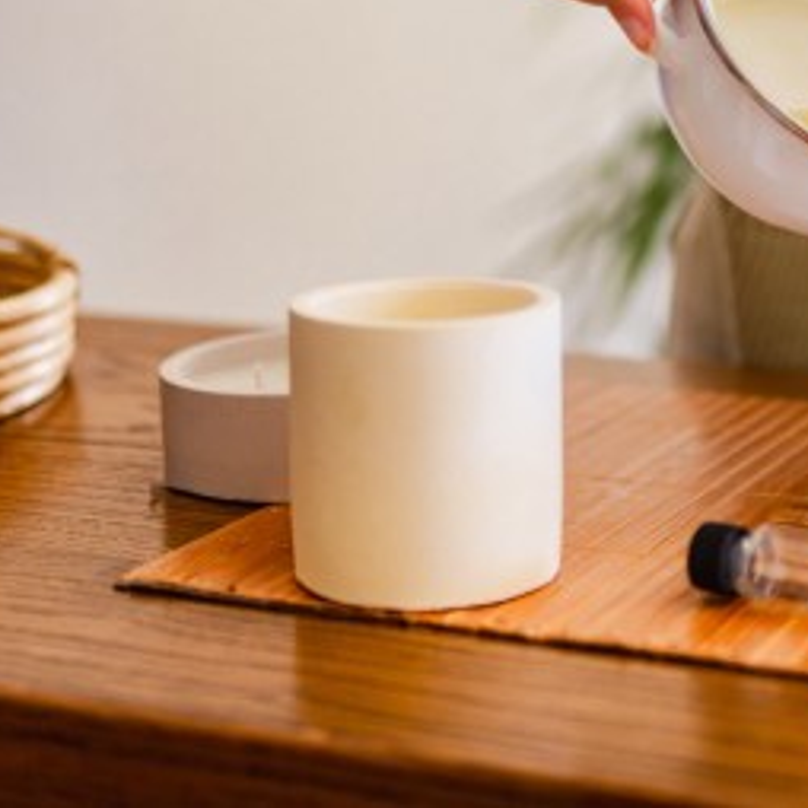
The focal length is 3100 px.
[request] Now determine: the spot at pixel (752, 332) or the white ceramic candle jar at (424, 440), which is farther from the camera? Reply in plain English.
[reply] In terms of distance to the camera, between the spot at pixel (752, 332) and the white ceramic candle jar at (424, 440) the larger belongs to the spot at pixel (752, 332).
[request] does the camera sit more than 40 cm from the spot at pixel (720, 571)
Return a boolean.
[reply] true
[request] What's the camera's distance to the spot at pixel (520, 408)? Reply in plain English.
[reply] The distance between the camera and the spot at pixel (520, 408) comes out to 88.6 cm.
